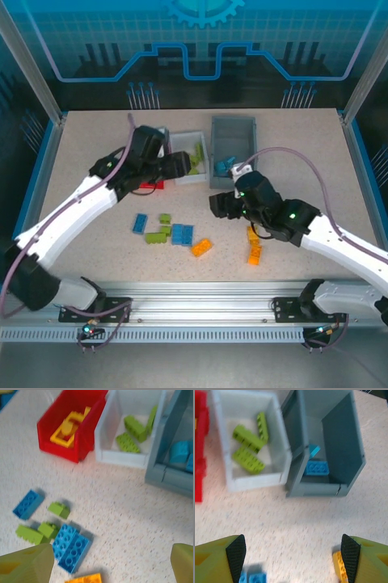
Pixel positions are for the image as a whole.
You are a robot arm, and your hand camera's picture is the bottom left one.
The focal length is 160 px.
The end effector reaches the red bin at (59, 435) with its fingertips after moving 130mm to the left, 17mm up and 360mm forward.
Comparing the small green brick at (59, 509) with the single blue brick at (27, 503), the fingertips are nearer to the small green brick.
